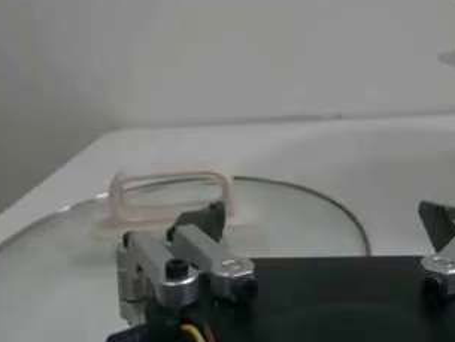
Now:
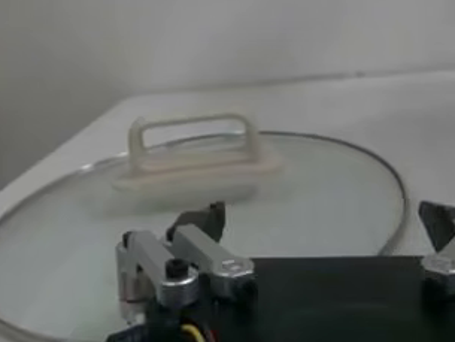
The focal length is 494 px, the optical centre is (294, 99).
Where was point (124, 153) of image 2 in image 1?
[103, 195]
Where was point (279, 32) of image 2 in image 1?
[261, 73]
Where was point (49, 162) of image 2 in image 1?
[29, 198]
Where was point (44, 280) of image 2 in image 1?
[21, 328]
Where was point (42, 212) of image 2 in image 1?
[21, 255]
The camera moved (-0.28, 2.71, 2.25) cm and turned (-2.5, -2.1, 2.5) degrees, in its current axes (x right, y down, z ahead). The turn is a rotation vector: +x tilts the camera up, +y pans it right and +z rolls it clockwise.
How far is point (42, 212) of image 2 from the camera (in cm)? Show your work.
Same point in image 1: (21, 255)
Lens distortion: small
With the camera's turn undone = (21, 255) rotated by (2.5, 2.1, -2.5) degrees = (54, 240)
Disparity in y = 240 - 212 = 28 px
Pixels from centre = 240 - 99 = 141 px
Depth = (focal length * move down - pixels from centre * move ahead) / disparity = (494 * 2.71 - 141 * 2.25) / 28 = (1338.74 - 317.25) / 28 = 1021.49 / 28 = 36.5 cm
